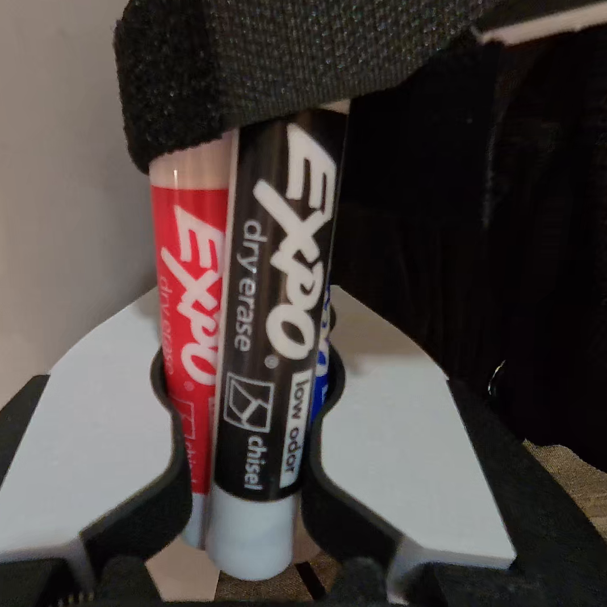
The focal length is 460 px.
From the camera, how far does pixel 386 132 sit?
2.96 inches

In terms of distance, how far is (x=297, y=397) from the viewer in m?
0.077

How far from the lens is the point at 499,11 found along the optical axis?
7.5 cm

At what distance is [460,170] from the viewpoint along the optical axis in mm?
71

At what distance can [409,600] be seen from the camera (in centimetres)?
6.7

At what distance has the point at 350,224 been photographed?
0.847ft

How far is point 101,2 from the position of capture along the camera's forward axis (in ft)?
0.366

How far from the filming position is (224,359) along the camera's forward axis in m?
0.077

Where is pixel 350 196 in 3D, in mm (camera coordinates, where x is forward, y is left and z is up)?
(84, -7, 19)

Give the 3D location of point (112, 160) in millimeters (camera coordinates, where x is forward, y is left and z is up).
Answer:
(123, 54, 39)

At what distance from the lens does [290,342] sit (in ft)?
0.242

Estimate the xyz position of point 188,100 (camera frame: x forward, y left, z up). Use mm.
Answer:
(64, 17, 28)
